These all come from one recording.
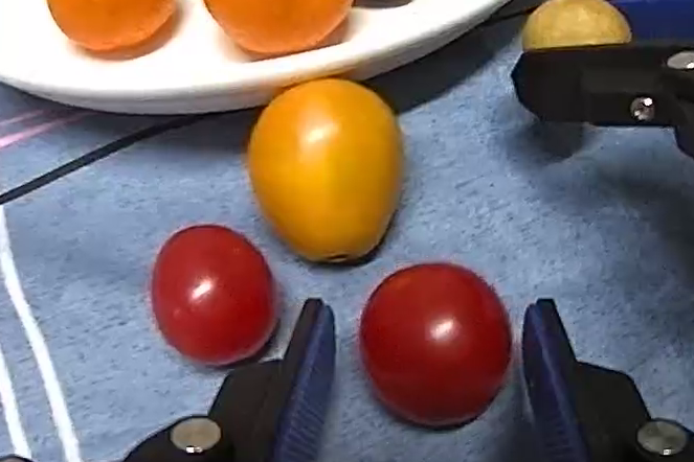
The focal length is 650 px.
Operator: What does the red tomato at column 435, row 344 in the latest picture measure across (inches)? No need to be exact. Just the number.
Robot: 1
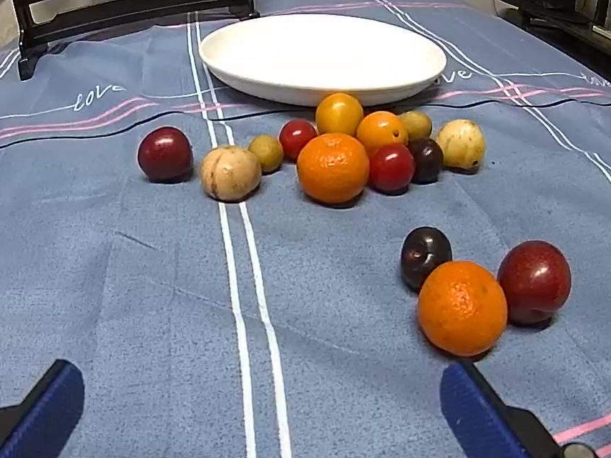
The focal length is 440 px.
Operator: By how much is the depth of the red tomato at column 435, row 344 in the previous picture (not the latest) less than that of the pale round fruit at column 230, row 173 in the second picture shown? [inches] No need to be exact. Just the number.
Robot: 6
